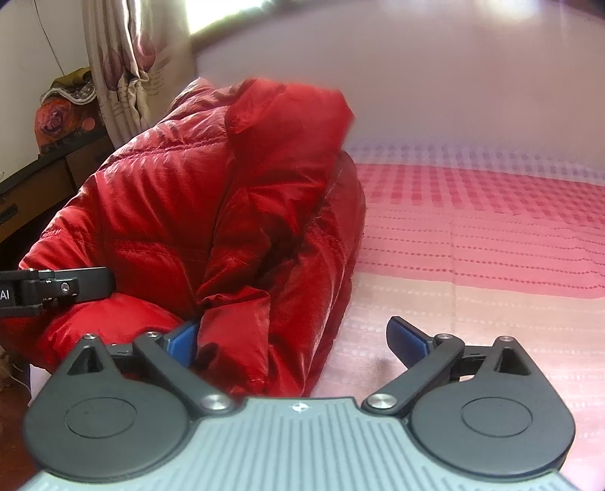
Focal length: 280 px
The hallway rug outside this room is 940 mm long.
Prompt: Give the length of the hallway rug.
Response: The hallway rug is 940 mm long.

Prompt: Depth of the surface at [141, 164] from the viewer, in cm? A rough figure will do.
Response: 17

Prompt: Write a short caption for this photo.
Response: A robotic gripper reaches towards a shiny, padded garment bundled up on a bed.

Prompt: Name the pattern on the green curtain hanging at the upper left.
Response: The curtain is beige, not green, with a dark reddish pattern.

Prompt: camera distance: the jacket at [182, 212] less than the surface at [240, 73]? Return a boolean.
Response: true

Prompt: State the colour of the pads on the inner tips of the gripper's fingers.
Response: Blue

